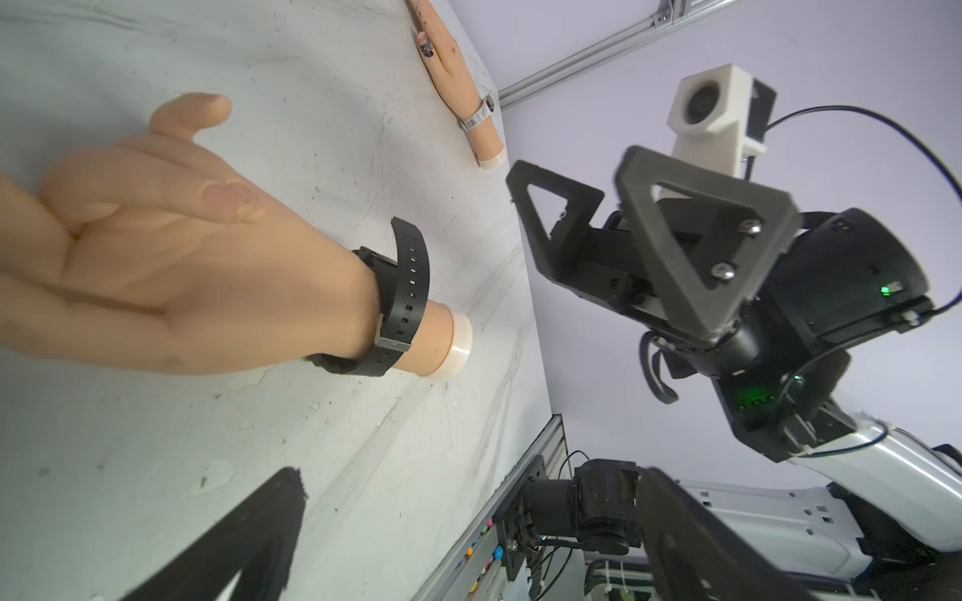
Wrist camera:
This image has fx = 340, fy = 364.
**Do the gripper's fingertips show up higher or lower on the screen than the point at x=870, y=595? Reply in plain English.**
The gripper's fingertips are higher in the image.

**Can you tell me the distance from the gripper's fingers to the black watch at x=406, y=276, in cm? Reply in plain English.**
The gap between the jaw tips and the black watch at x=406, y=276 is about 11.3 centimeters.

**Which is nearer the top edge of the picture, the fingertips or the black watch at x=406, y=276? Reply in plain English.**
The black watch at x=406, y=276 is closer to the top edge than the fingertips.

